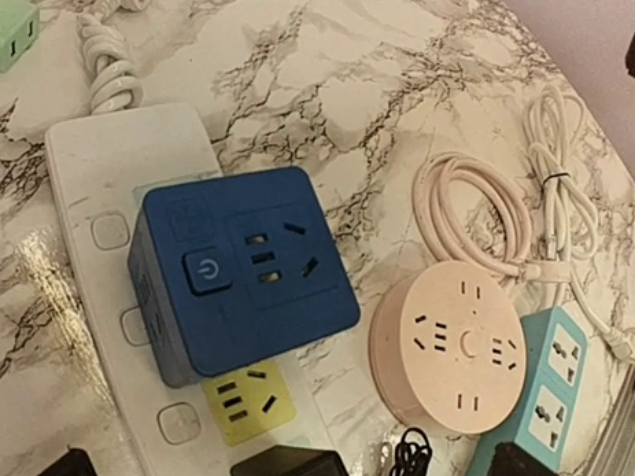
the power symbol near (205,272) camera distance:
129 mm
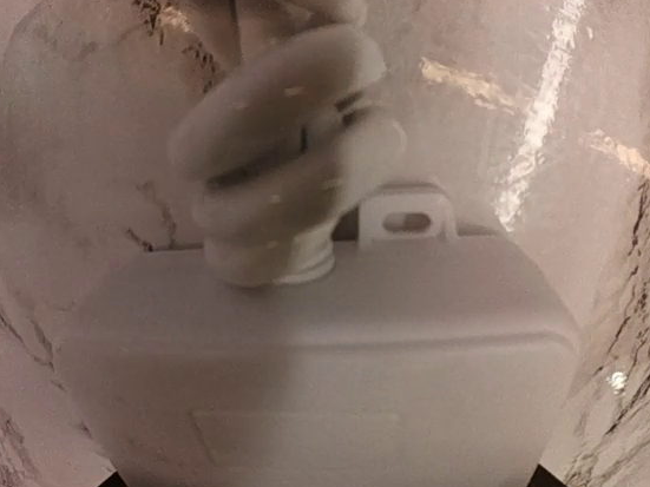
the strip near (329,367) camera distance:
45 mm
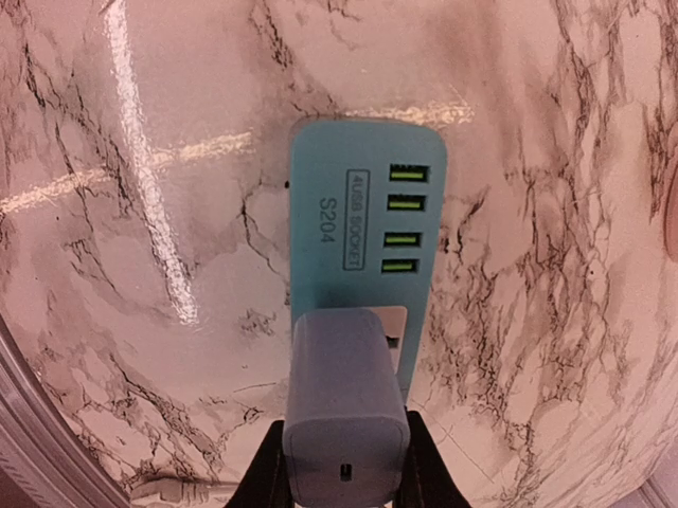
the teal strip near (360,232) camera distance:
114 mm
